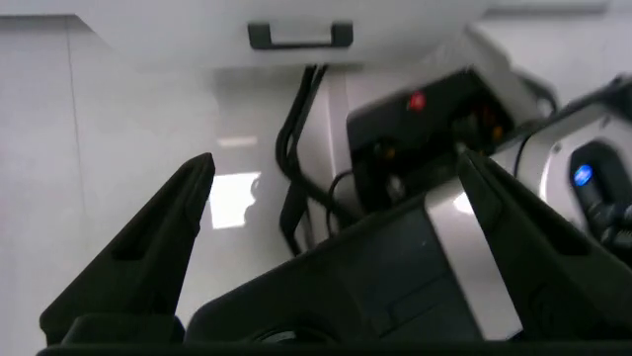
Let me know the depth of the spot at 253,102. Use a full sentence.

The camera sees the spot at 253,102 at a depth of 70.1 cm.

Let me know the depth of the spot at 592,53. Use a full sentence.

The camera sees the spot at 592,53 at a depth of 76.1 cm.

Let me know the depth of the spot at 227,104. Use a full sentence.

The camera sees the spot at 227,104 at a depth of 69.2 cm.

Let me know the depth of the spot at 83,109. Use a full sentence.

The camera sees the spot at 83,109 at a depth of 64.9 cm.

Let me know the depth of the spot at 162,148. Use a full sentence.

The camera sees the spot at 162,148 at a depth of 68.5 cm.

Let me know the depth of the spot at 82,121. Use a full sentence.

The camera sees the spot at 82,121 at a depth of 65.2 cm.

